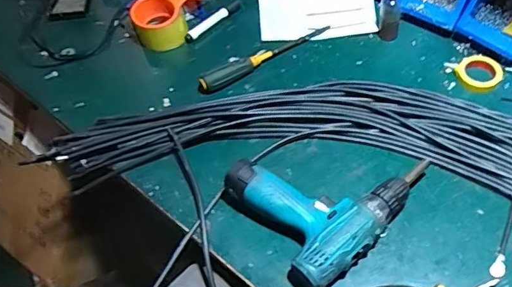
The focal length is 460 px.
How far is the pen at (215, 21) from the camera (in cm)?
85.3
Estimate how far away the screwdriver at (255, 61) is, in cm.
78.5
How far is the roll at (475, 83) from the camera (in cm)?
76.0
